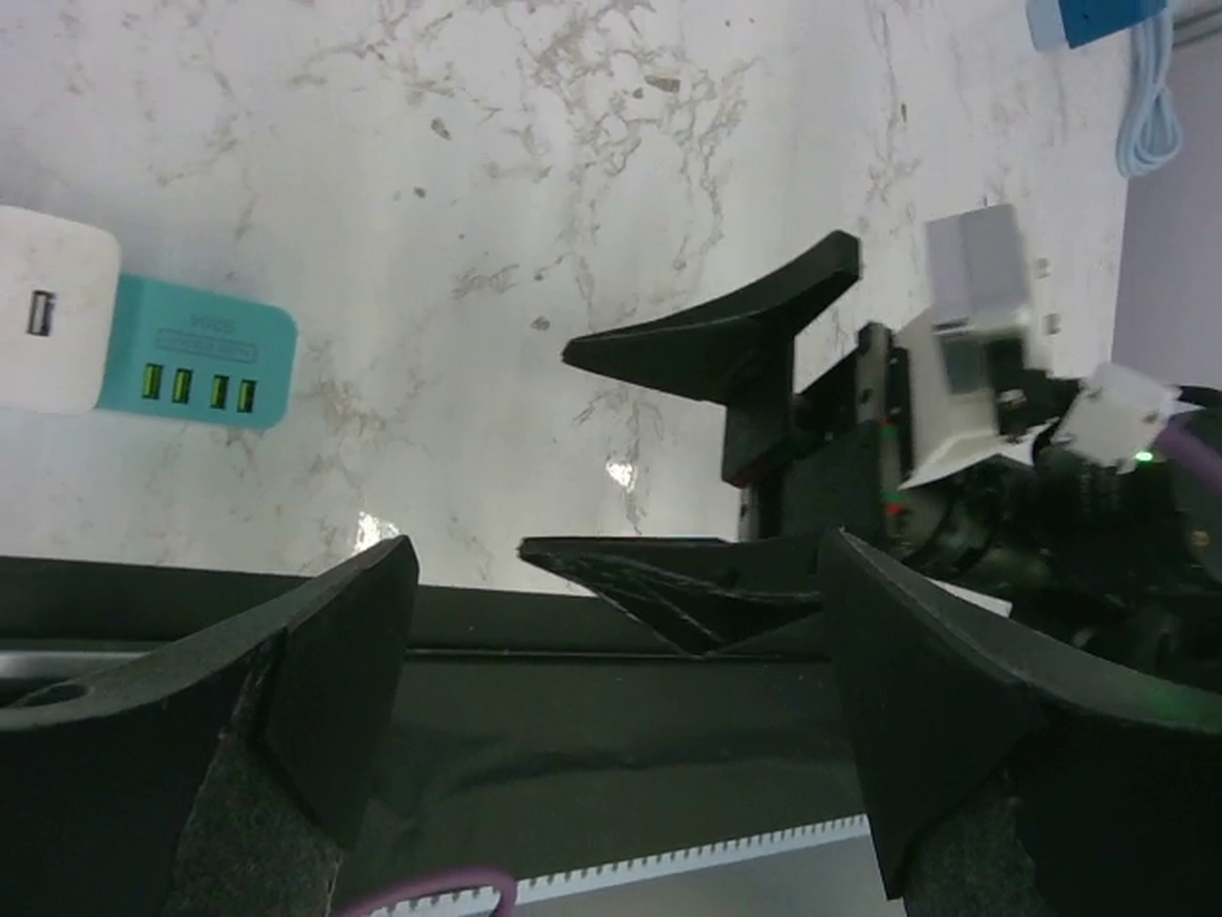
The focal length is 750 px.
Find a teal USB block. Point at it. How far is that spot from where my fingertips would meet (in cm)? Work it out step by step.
Where the fingertips would meet: pixel (613, 555), depth ~ 14.9 cm
Teal USB block: pixel (197, 354), depth ~ 27.4 cm
Forward = object depth - fingertip depth = 27.4 - 14.9 = 12.5 cm
Right of the fingertips ~ -15.5 cm
Down from the fingertips ~ -5.8 cm
Straight-line distance = sqrt(forward**2 + right**2 + down**2) = sqrt(12.5**2 + (-15.5)**2 + (-5.8)**2) = 20.7 cm
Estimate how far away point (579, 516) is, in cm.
41.1
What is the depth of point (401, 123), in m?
0.346
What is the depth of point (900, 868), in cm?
10.7
